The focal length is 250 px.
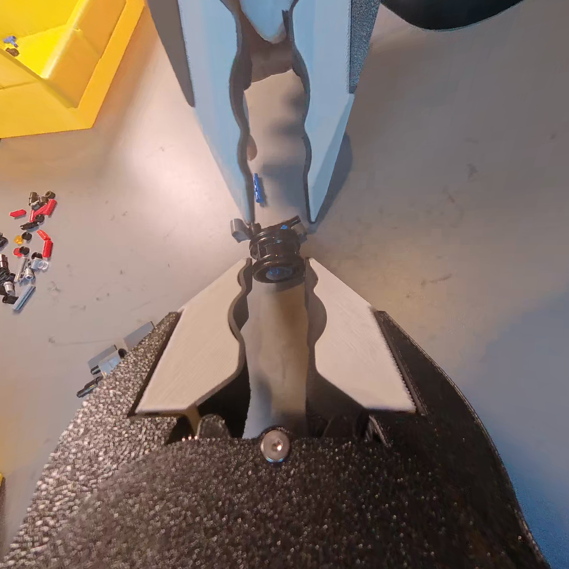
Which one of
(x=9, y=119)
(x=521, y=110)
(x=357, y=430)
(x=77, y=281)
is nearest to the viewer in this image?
(x=357, y=430)

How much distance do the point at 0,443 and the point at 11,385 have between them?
0.131 feet

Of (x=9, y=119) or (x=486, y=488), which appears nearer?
(x=486, y=488)

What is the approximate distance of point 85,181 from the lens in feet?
0.788

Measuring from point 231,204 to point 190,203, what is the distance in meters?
0.037

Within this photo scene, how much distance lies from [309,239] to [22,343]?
0.802 feet

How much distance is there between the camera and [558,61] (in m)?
0.153

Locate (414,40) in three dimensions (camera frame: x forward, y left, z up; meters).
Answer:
(0.186, -0.095, 0.178)

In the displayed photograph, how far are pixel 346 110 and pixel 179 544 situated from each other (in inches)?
6.17

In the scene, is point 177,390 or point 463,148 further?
point 463,148

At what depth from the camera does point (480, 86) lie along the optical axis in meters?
0.162

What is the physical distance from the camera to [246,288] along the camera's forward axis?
0.117 meters

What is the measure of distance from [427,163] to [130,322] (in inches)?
8.91

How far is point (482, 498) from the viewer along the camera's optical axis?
0.157 ft

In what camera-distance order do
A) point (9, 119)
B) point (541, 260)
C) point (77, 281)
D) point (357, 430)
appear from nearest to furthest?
point (357, 430), point (541, 260), point (77, 281), point (9, 119)

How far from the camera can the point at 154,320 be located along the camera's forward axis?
175 millimetres

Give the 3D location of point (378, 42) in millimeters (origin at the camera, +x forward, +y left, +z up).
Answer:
(194, -72, 185)

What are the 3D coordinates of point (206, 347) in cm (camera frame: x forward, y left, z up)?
(7.9, 2.5, -2.0)

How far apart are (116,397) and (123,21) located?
1.327ft

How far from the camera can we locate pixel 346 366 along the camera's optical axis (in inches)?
2.90

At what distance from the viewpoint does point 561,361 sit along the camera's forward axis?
11.3cm

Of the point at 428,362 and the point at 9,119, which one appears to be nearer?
the point at 428,362

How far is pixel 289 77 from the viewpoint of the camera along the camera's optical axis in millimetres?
209
